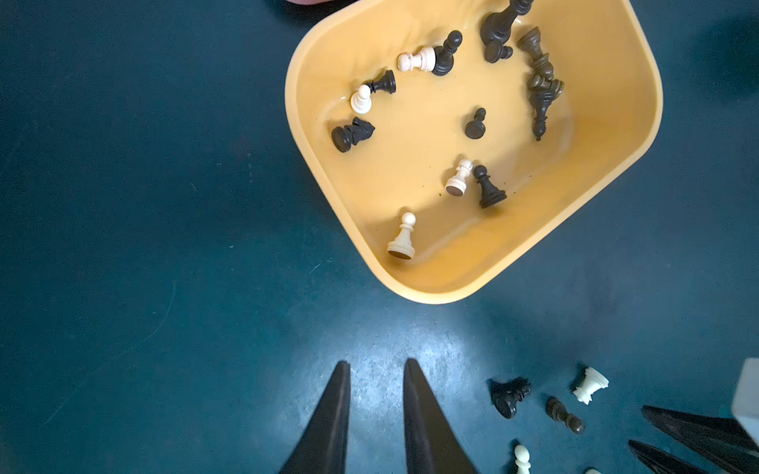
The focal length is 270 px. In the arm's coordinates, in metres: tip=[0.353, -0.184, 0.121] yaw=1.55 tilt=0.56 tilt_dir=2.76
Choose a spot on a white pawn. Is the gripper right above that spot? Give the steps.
White pawn: at (399, 247)
Spot straight below the gripper: (345, 309)
Gap right in the picture ≈ 0.036 m
Gap up in the picture ≈ 0.044 m
Picture right, in the arm's axes = (cos(yaw), sin(yaw)) = (cos(1.55), sin(1.55)) = (0.021, 1.000)
Picture up, in the arm's axes = (-sin(yaw), cos(yaw)) = (-1.000, 0.021)
Move = gap right × picture right + gap up × picture up = 0.036 × (0.021, 1.000) + 0.044 × (-1.000, 0.021) = (-0.043, 0.037) m
Target = tip + move = (0.353, -0.184) + (-0.043, 0.037) = (0.310, -0.147) m
Length of the move = √((-0.043)² + 0.037²) = 0.057 m
Lined up (within 0.02 m)? 0.057 ≥ 0.02, so no
